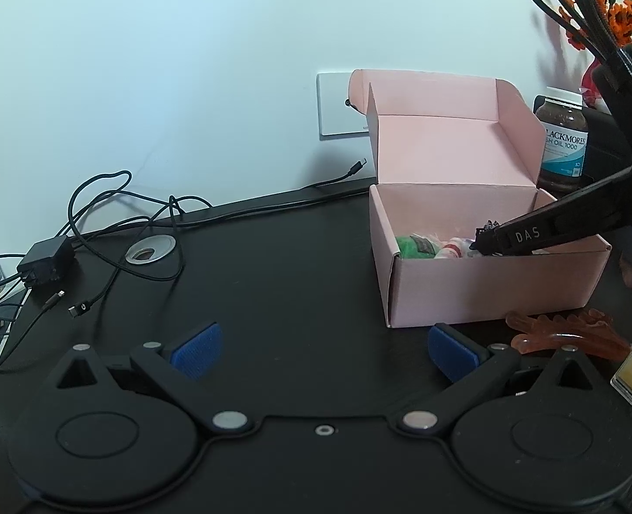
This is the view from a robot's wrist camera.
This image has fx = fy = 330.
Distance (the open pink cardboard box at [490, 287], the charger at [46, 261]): 39.8 cm
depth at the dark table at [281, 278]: 26.6 cm
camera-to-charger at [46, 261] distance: 25.4 cm
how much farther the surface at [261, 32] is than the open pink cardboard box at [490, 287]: 15.6 cm
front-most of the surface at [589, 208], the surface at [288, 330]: The surface at [589, 208]
